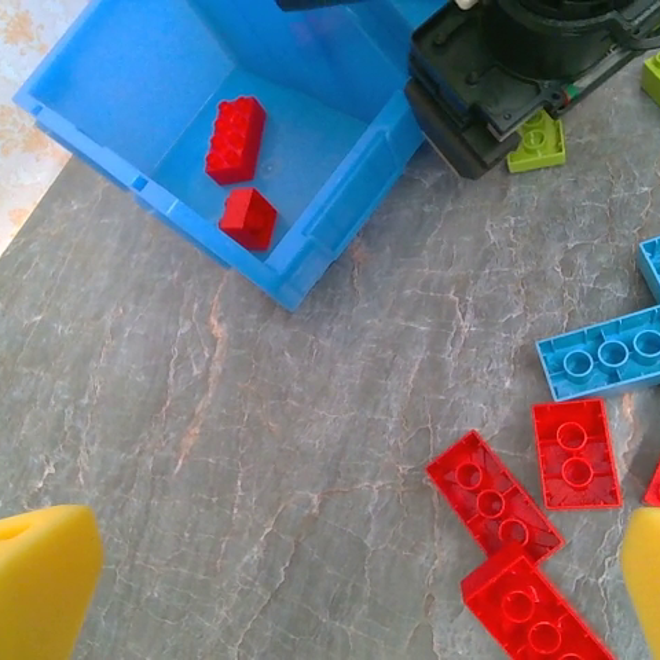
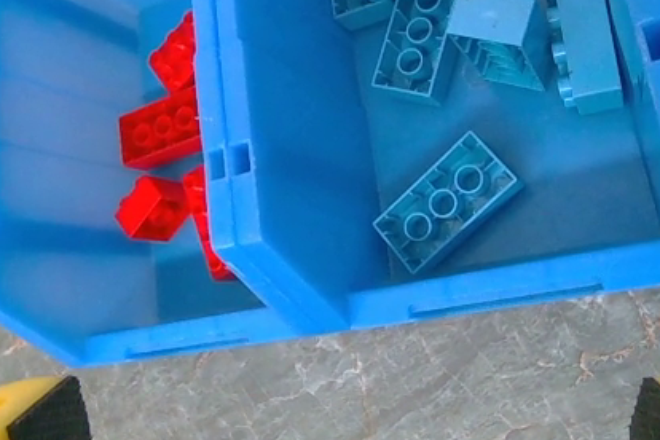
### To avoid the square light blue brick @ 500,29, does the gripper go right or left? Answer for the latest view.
left

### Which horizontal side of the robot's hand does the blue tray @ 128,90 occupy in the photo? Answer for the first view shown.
left

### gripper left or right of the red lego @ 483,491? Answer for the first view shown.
left

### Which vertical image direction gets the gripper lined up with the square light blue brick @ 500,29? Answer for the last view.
up

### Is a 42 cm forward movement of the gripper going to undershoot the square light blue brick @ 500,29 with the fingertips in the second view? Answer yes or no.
no

